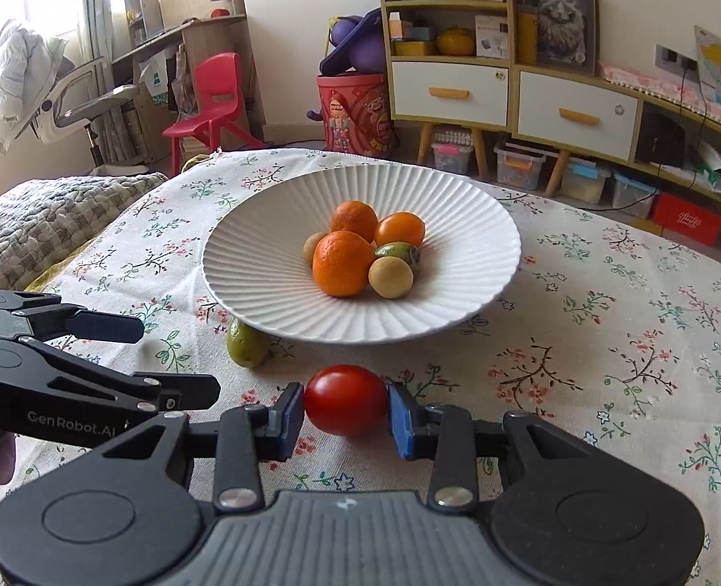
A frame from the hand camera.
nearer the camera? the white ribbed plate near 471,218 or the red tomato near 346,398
the red tomato
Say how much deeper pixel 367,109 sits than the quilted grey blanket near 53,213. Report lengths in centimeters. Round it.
80cm
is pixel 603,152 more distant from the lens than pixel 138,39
no
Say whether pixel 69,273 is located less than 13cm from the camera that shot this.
no
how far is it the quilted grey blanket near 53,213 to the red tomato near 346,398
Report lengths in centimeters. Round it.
47cm
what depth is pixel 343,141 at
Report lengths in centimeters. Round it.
122cm
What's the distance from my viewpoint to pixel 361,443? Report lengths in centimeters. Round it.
16cm
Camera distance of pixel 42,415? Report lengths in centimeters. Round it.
8cm
